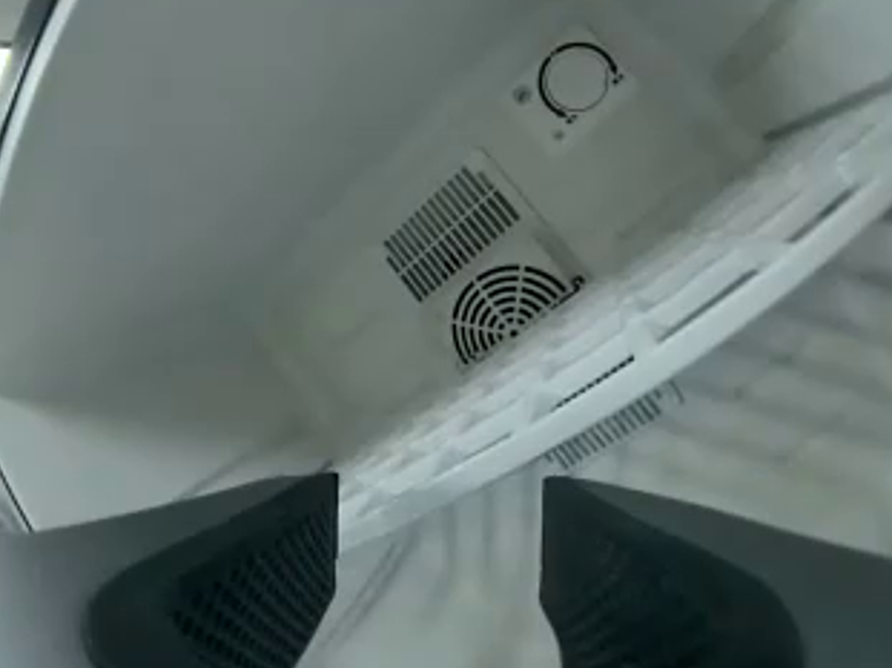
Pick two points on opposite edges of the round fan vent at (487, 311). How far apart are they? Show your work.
Actual size ≈ 7.2 cm
Endpoints: (451, 337), (545, 270)
Apparent size = sqrt((545 - 451)^2 + (337 - 270)^2) = 115 px
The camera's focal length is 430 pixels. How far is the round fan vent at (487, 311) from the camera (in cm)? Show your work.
Depth = focal length * actual size / apparent size = 430 * 7.2 / 115 = 26.9 cm
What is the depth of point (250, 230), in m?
0.231
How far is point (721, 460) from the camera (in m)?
0.232
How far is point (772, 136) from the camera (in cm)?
17.7
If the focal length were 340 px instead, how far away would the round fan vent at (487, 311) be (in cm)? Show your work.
Depth = focal length * actual size / apparent size = 340 * 7.2 / 115 = 21.3 cm
